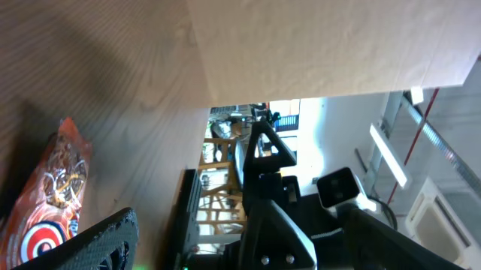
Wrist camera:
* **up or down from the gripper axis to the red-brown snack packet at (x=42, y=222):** down
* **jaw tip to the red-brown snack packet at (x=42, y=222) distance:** 154 mm
